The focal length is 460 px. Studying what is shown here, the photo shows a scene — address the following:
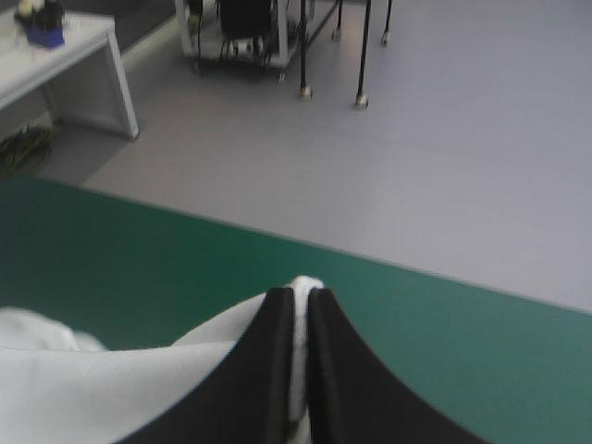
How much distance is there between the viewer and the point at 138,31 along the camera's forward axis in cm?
326.6

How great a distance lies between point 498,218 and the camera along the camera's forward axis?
6.487 feet

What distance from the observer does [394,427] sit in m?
0.063

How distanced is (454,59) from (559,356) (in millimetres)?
2799

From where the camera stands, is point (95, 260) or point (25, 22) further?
point (25, 22)

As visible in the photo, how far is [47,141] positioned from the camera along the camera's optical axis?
248.0 centimetres

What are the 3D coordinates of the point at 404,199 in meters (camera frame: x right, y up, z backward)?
(0.500, 0.005, -2.087)

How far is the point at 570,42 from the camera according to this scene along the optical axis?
325.0 cm

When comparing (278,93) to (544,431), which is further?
(278,93)

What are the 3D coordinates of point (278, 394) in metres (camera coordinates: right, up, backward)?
(-0.003, -0.031, -0.073)

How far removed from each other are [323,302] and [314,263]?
67.4cm

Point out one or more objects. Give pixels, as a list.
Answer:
- T-shirt (304,289)

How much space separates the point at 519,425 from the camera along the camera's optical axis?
1.883 ft

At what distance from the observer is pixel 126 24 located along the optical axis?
313.2cm

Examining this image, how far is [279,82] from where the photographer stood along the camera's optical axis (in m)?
2.957

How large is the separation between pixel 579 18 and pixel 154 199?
350.2cm

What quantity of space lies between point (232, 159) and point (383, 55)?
1481mm
